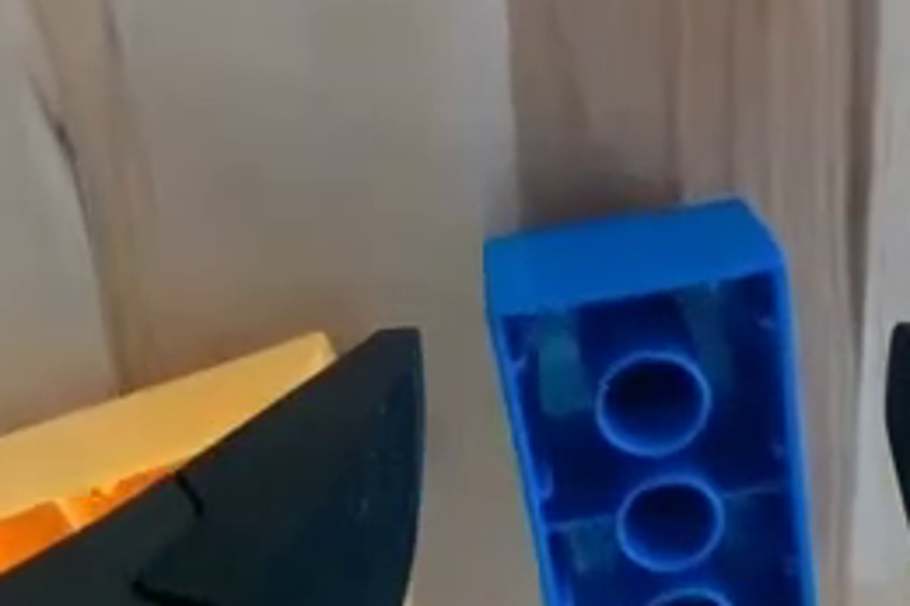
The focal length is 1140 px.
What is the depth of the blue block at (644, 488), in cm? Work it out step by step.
Actual span ≈ 3.1 cm
Endpoints: (526, 507), (802, 463)
Span in pixels = √((802 - 526)² + (507 - 463)²) = 279 px
Distance = focal length × actual span / span in pixels = 1140 × 3.1 / 279 = 12.7 cm
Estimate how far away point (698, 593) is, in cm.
13.0
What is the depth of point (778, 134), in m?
0.140
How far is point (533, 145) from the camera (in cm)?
13.8
